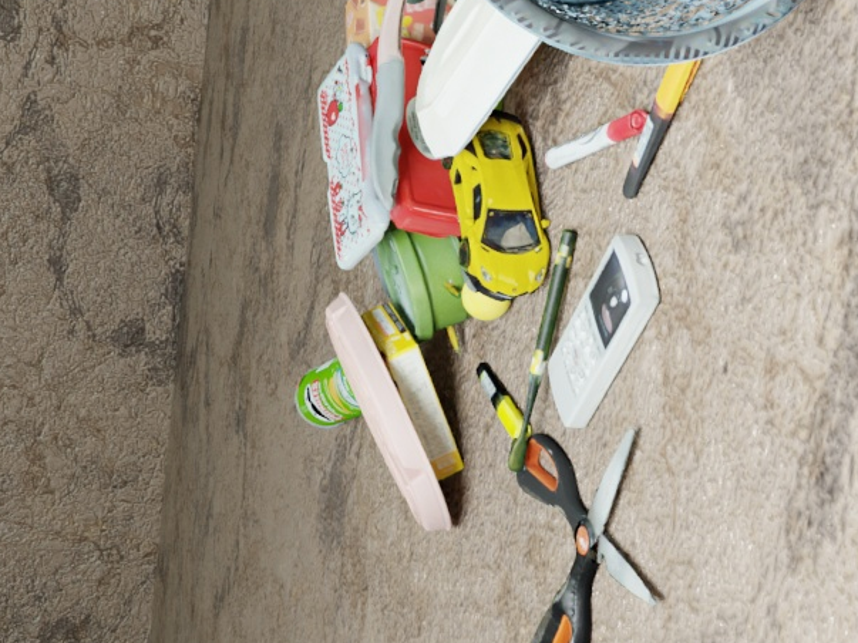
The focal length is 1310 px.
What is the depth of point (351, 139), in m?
1.062
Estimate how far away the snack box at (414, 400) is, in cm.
114.2
